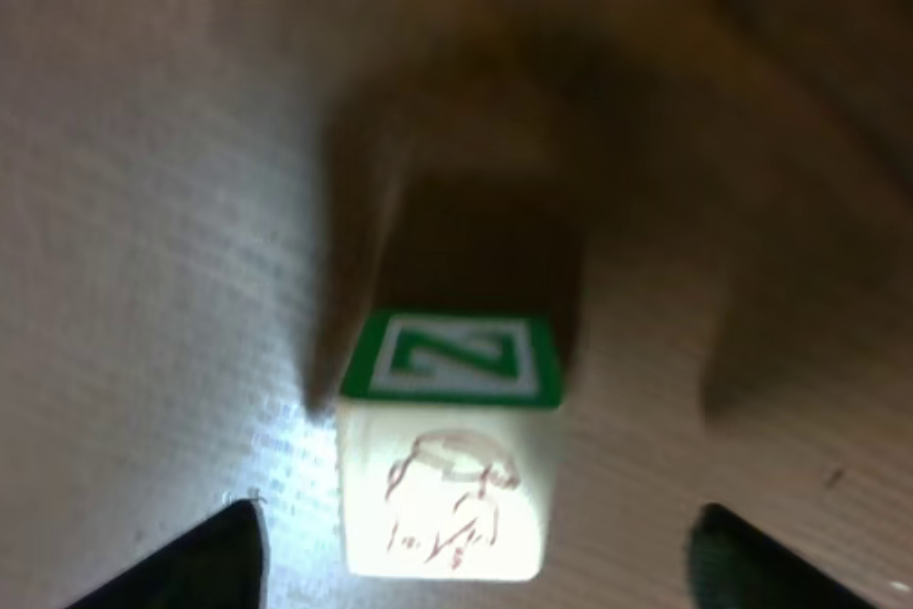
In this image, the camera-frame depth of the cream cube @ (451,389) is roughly 7.7 centimeters.
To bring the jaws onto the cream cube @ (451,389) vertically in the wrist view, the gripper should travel 3.1 centimeters up.
